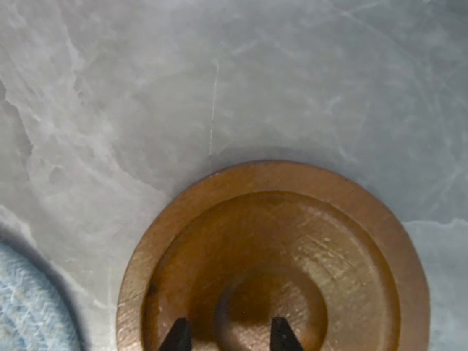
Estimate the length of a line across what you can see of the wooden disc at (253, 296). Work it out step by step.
Real span ~ 10.9 cm
Edges: (119, 296), (428, 296)
Span in the image = 428 - 119 = 309 px
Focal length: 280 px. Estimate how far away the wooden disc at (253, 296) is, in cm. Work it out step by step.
Depth = focal length * real span / span in the image = 280 * 10.9 / 309 = 9.9 cm
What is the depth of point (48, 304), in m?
0.106
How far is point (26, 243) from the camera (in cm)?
10.8
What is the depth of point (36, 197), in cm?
10.6
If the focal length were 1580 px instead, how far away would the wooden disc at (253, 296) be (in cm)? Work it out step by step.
Depth = focal length * real span / span in the image = 1580 * 10.9 / 309 = 55.7 cm
